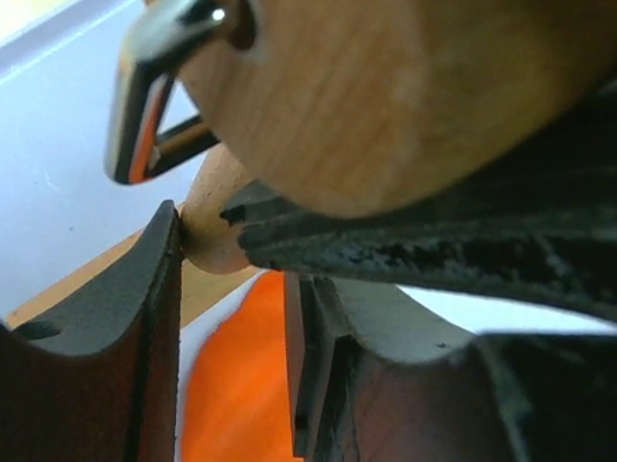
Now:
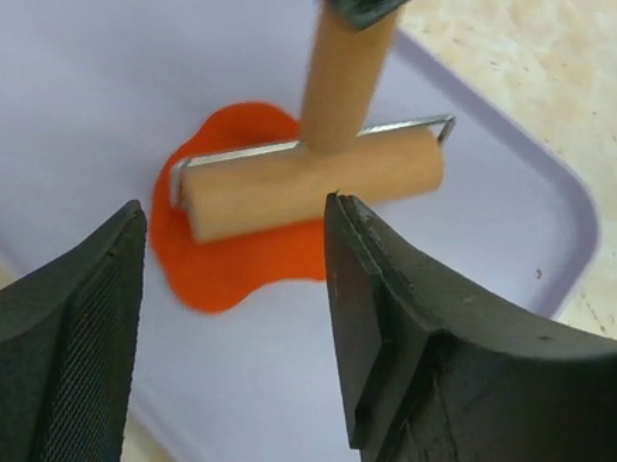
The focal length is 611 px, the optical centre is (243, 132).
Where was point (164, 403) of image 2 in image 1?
out of view
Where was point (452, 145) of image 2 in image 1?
hidden
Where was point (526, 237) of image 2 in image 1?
out of view
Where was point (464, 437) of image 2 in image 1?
on the gripper
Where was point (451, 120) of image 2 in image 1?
hidden
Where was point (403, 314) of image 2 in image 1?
on the gripper
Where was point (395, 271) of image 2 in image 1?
on the gripper
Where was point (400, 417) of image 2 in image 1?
on the gripper
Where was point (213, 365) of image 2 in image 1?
out of view
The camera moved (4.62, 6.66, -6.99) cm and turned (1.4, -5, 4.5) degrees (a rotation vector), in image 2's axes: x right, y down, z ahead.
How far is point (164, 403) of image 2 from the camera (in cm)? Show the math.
Same point in image 1: out of view, so can't triangulate
Estimated depth ≈ 24.3 cm
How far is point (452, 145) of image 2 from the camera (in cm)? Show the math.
Same point in image 1: hidden, so can't triangulate
Estimated depth ≈ 30.8 cm
